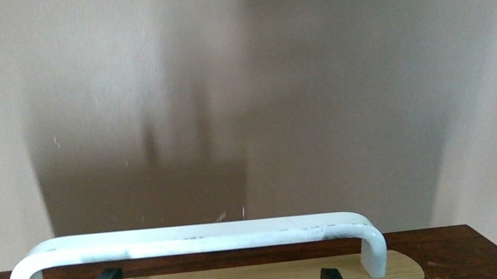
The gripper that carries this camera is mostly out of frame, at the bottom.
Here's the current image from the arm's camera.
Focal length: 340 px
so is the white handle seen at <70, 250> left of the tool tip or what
yes
